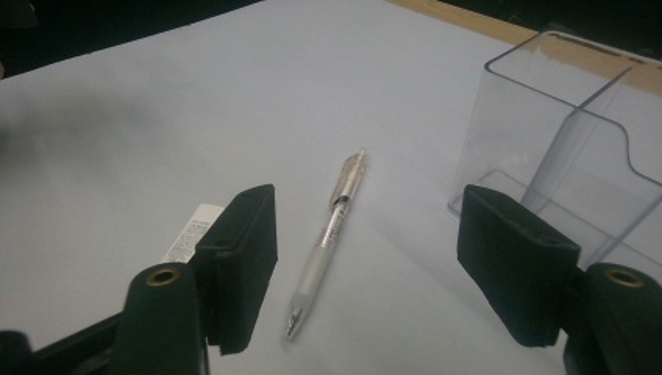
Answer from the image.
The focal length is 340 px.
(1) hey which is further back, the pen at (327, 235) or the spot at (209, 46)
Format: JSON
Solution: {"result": "spot at (209, 46)"}
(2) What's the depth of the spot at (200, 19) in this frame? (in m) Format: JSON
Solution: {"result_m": 0.51}
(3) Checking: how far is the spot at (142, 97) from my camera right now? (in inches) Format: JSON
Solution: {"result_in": 14}
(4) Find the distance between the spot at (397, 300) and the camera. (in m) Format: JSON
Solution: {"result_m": 0.19}
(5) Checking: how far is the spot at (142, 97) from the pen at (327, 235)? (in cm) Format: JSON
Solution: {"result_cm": 27}
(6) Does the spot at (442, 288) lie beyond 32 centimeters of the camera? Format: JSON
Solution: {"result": false}
